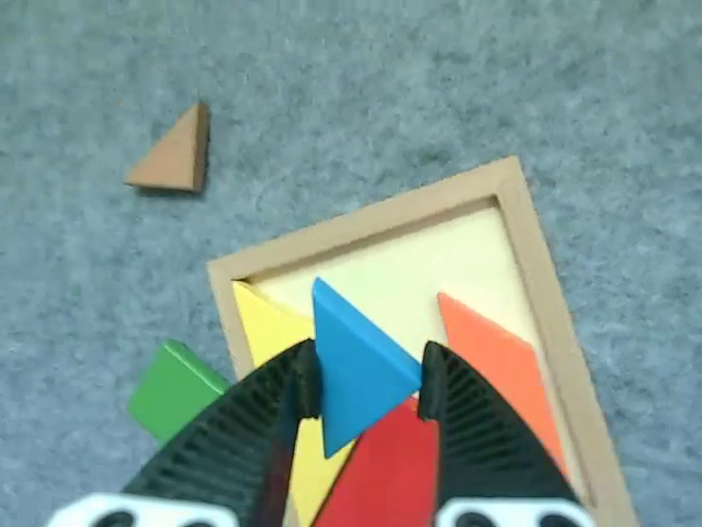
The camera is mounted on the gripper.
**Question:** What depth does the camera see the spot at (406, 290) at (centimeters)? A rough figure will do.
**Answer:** 17 cm

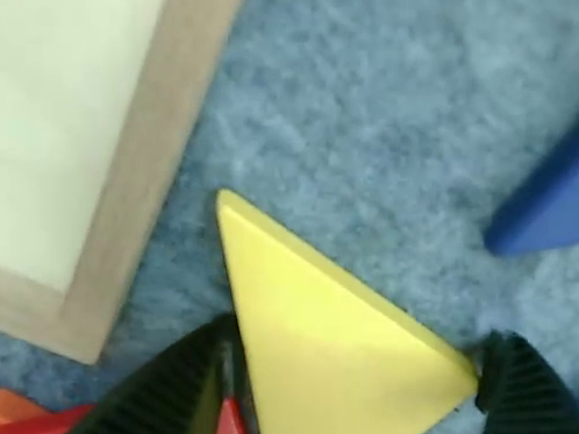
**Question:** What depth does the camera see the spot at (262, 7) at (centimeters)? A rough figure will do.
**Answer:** 9 cm

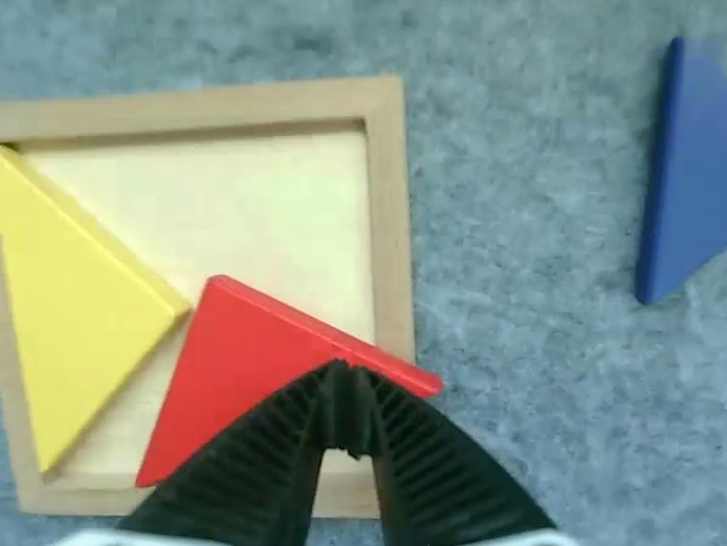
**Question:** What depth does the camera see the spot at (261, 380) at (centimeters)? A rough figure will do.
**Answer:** 15 cm

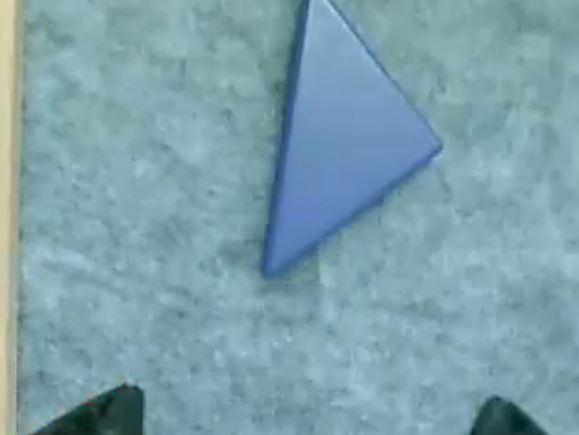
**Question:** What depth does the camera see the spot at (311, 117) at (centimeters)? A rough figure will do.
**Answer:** 18 cm

